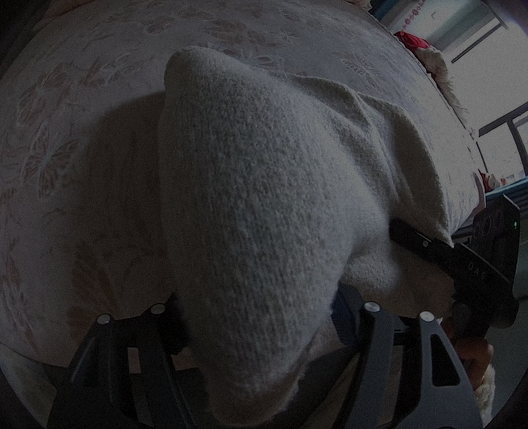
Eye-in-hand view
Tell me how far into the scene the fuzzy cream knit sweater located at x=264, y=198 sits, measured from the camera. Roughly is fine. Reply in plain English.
Roughly 72 millimetres from the viewpoint.
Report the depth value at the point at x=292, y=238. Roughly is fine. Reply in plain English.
Roughly 70 millimetres from the viewpoint.
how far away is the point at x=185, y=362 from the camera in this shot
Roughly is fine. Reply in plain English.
Somewhere near 123 millimetres.
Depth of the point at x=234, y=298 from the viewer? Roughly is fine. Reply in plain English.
Close to 63 millimetres.
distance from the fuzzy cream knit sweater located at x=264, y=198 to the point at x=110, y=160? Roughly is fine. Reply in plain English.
The distance is about 148 millimetres.
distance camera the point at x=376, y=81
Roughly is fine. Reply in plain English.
Roughly 308 millimetres from the viewpoint.
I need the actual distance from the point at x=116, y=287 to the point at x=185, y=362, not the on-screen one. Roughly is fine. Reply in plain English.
It's about 80 millimetres.
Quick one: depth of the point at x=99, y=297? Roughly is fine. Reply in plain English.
Looks like 104 millimetres.
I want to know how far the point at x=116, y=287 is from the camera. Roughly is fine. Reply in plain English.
The camera is 111 millimetres from the point at x=116, y=287.
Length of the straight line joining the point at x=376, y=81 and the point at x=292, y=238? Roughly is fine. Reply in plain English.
436 millimetres or so.
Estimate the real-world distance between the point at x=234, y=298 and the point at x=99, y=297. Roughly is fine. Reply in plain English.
Somewhere around 124 millimetres.
